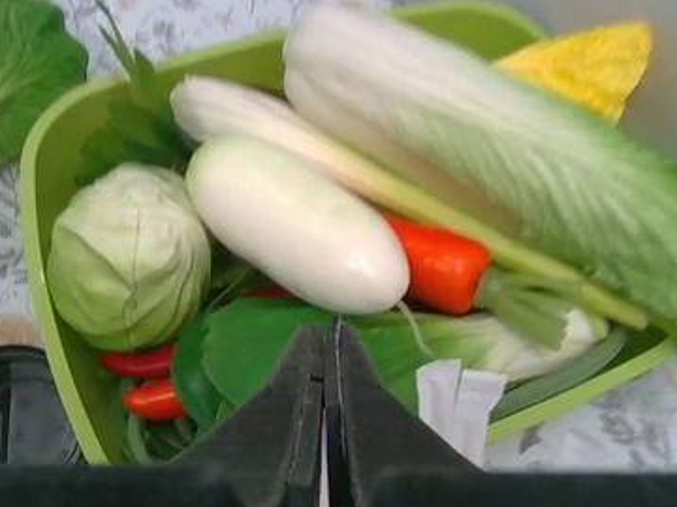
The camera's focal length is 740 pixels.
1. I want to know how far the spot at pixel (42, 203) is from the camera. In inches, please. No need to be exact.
16 inches
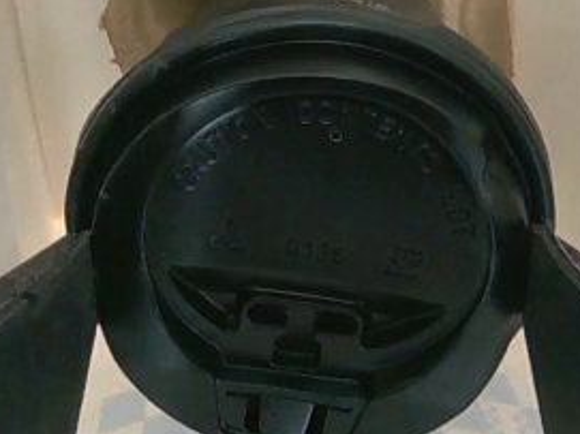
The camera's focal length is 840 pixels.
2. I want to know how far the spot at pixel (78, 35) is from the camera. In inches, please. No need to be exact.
10 inches
